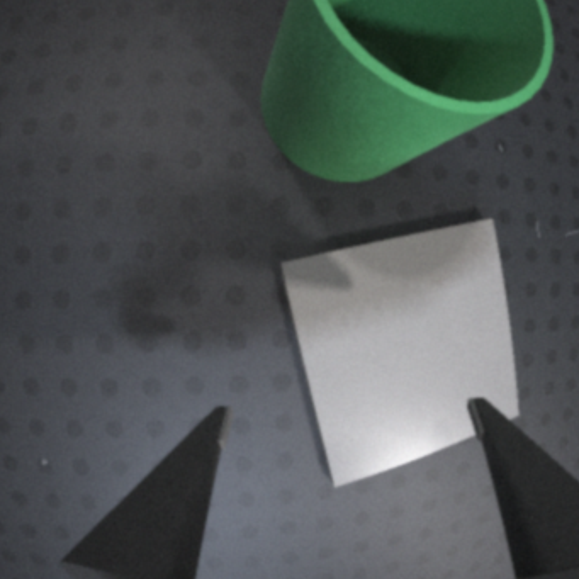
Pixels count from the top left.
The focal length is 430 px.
(1) In the picture from the camera on the wrist, what's the up/down difference between the mug and the gripper's direction line? Answer in mm. No need to be exact.
Solution: up by 123
(2) Quick check: fingertips to the mug, along the approach axis, how far? Answer in mm. No need to be exact. Leave out the unit.
Solution: 78
(3) which closer to fingertip, the tile or the point at column 527, row 213
Solution: tile
(4) In the photo, does the mug appear to the left of the hand?
Solution: no
